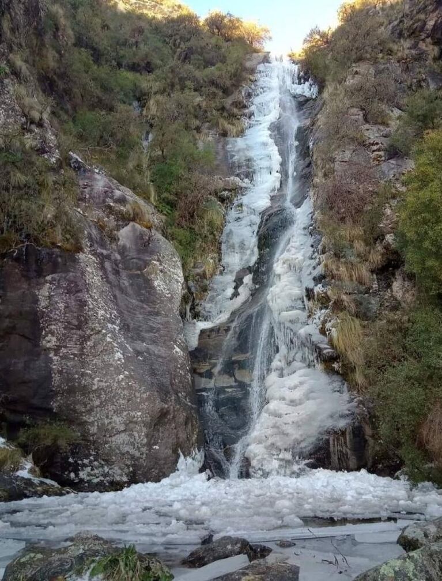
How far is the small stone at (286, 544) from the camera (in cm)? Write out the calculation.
Edges: (275, 543), (295, 543)
Physical size ≈ 25.9 cm
Apparent size = 295 - 275 = 20 px
Focal length ≈ 450 px
Distance from the camera = focal length × physical size / apparent size = 450 × 25.9 / 20 = 582.8 cm
